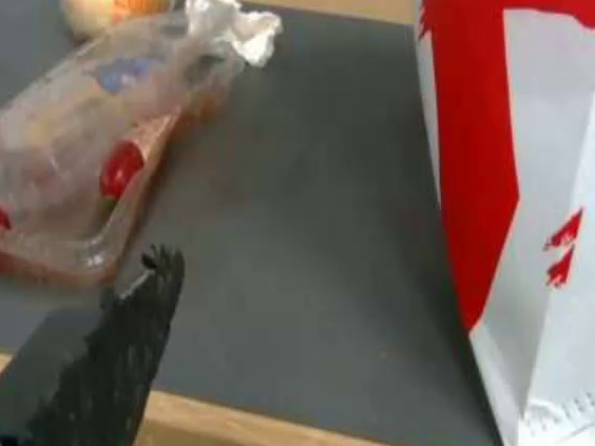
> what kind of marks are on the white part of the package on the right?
small jagged red marks
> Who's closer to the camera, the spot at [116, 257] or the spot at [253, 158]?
The spot at [116, 257]
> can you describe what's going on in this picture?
a dark grey surface with light wood edges has a clear plastic bag with some red in it on the left and a red and white package standing on the right. a pale rounded item is partly visible at the top left. a dark gripper finger pokes in from the bottom left corner.
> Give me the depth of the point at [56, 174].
~31.3 centimeters
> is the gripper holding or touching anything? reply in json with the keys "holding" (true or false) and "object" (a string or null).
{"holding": false, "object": null}
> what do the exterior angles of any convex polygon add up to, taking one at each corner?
they always add up to 360 degrees.
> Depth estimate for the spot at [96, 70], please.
~36.5 centimeters
